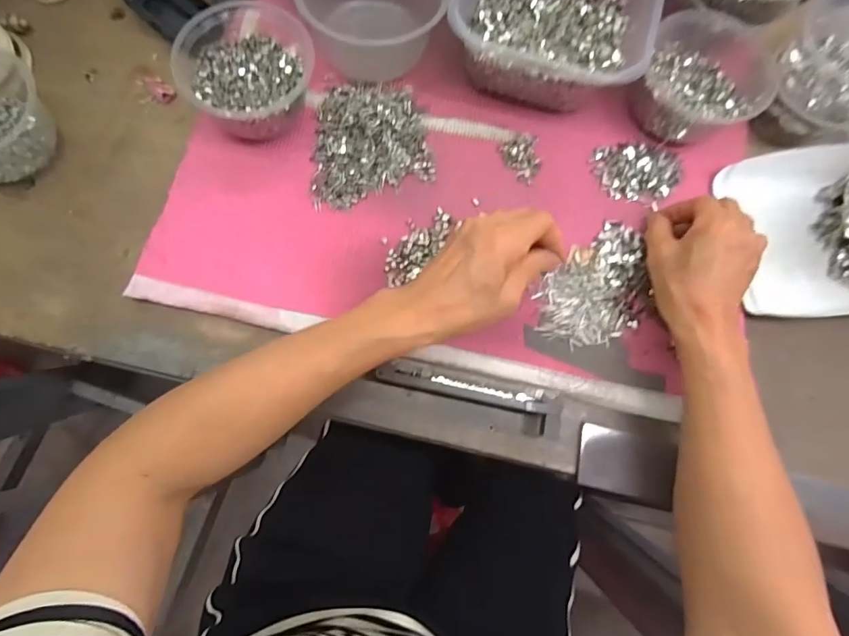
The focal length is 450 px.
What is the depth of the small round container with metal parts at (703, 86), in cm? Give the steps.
Edge pixels: (629, 89), (777, 89)
Actual size ≈ 13.9 cm
Apparent size = 777 - 629 = 148 px
Distance = focal length * actual size / apparent size = 450 * 13.9 / 148 = 42.3 cm
